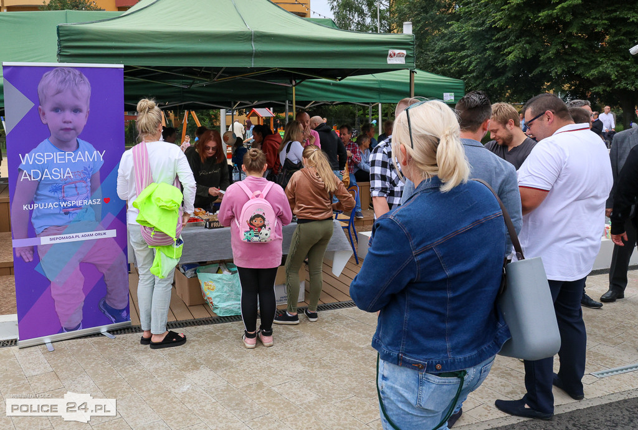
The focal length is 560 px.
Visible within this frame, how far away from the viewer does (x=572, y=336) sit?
3434mm

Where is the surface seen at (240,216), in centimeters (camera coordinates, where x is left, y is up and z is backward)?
(60, -1, -427)

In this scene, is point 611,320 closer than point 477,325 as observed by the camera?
No

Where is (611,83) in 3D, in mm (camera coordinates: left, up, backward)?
(-11911, 5340, -22875)

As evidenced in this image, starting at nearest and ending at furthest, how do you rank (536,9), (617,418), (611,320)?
(617,418) < (611,320) < (536,9)

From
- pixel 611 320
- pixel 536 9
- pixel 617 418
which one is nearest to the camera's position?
pixel 617 418

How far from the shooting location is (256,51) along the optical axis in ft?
16.1

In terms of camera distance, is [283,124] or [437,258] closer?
[437,258]

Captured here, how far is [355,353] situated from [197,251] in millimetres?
1723

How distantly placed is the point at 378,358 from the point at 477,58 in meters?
26.2

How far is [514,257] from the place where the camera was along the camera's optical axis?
2.40 meters

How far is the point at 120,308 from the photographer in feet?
15.3

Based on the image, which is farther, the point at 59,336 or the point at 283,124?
the point at 283,124

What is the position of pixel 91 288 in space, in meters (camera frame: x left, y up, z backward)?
(1.83, -0.59, -4.51)

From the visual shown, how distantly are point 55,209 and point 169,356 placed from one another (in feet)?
4.65

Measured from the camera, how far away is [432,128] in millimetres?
1656

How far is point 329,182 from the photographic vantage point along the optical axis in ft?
15.4

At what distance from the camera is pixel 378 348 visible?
72.6 inches

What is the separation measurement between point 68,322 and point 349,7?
4011cm

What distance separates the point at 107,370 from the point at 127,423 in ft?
2.64

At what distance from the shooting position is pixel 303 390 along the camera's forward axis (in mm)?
3637

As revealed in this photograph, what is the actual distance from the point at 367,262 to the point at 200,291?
3.89 m

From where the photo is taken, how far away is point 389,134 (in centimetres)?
775
